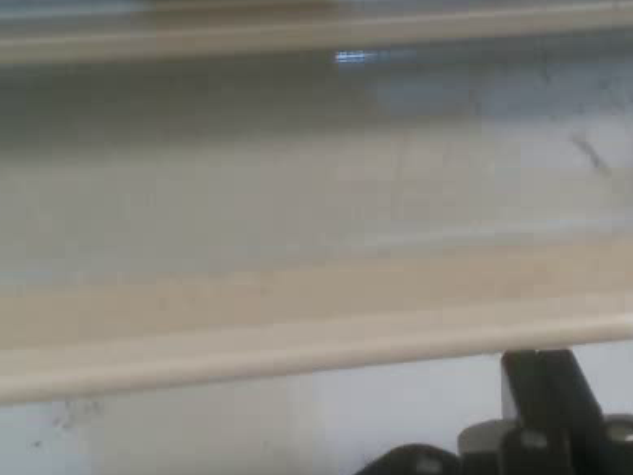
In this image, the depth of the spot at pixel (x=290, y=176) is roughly 41.1 centimeters.
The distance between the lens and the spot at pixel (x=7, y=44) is 39.2 centimeters.
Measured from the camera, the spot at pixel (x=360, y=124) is 42.0 centimeters away.
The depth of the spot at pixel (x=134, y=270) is 39.6 centimeters.
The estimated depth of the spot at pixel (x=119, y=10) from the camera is 39.0 centimeters.
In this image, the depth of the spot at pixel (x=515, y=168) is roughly 41.2 centimeters.
